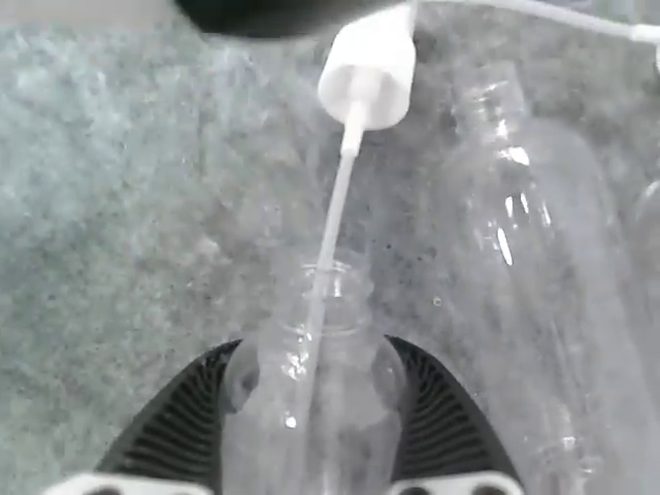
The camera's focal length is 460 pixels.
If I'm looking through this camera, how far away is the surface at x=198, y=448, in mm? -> That's 89mm.
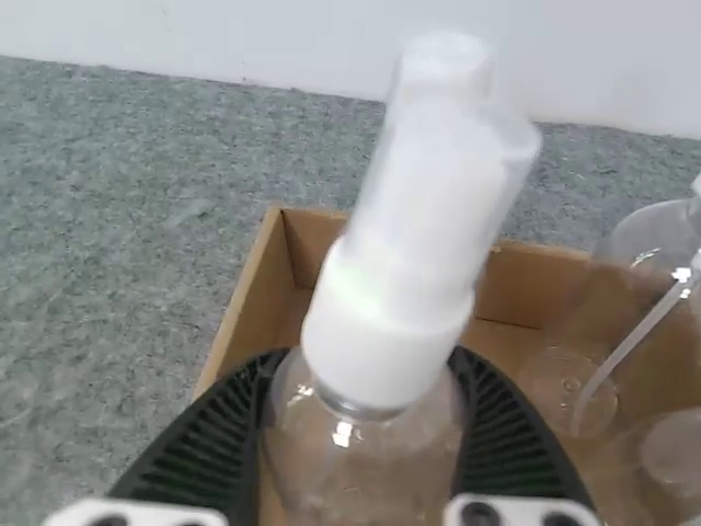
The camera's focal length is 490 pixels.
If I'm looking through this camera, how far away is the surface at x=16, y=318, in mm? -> That's 205mm.
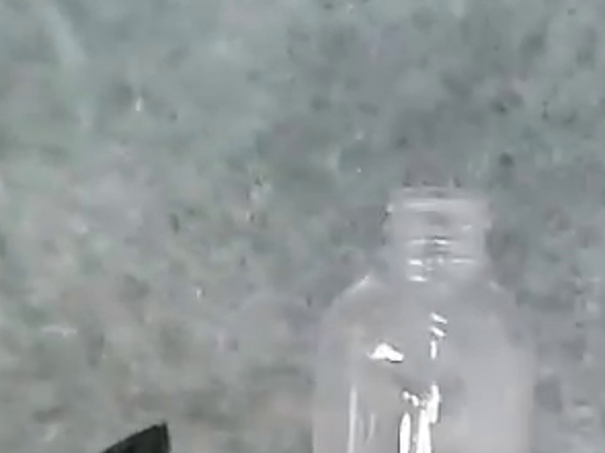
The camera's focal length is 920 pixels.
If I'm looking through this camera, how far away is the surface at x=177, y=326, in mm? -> That's 189mm.
